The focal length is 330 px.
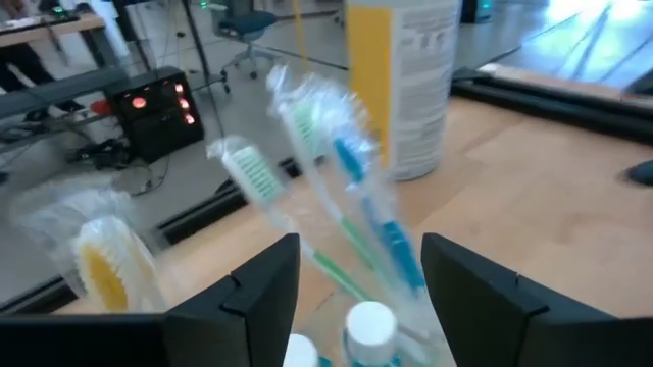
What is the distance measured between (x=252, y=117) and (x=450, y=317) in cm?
260.7

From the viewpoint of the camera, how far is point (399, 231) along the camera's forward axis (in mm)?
163

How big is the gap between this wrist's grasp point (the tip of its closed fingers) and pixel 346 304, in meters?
0.172

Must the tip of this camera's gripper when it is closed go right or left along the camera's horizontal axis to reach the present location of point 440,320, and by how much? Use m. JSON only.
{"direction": "right", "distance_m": 0.021}

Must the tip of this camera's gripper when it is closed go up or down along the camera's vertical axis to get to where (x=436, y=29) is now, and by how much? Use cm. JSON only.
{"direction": "up", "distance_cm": 15.8}

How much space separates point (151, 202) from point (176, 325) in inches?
78.81

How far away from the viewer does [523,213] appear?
0.326 metres

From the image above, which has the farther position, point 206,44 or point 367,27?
point 206,44

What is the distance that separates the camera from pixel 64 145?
97.59 inches

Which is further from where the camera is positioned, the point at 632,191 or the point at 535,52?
the point at 535,52

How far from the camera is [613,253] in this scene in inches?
10.96

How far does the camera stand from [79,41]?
2.066 meters

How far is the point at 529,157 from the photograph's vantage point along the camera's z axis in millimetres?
399

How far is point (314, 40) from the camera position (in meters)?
4.230

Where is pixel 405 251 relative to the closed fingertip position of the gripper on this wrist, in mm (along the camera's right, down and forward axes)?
(28, 14, 57)

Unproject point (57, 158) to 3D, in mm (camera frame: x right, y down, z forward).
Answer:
(-1954, -204, 2353)

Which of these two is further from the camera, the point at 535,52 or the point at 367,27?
the point at 535,52

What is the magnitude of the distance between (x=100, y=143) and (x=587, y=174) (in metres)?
2.719

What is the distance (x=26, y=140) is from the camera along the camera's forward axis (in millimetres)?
2073

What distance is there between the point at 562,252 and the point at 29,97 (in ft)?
8.284

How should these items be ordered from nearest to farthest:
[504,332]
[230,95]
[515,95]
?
[504,332], [515,95], [230,95]

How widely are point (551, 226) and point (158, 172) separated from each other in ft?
7.034

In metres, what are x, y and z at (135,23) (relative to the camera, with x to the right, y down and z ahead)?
(-1.538, -1.293, 2.594)

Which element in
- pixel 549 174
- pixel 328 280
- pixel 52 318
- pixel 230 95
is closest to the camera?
pixel 52 318

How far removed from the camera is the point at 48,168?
224.6 centimetres

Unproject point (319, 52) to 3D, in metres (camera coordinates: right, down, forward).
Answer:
(-0.106, -1.541, 3.779)

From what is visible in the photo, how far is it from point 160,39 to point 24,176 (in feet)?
4.739
